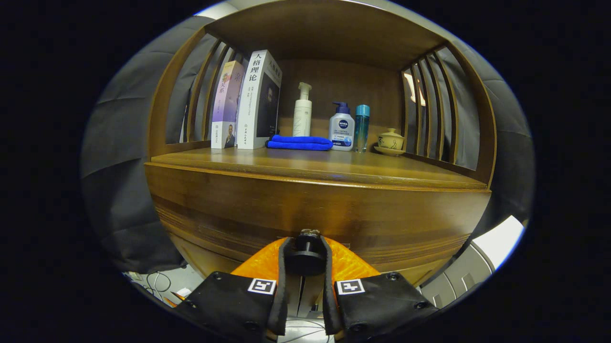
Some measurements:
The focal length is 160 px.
1. How far is the surface at 314,216 from me, looking through this camera? In millimeters, please. A rough figure will do. Leave out the unit.
144
2. Give an estimate of the distance between the saucer at 389,152 and the surface at 232,184. In millimeters, please. A rough figure will do. Leave out the unit.
371
3. Which one's further back, the surface at 363,184 or the surface at 275,81?
surface at 275,81
4. Can you measure the surface at 363,184 to the surface at 219,143? In millimeters, please. A rough figure will do. Leave out the unit.
286
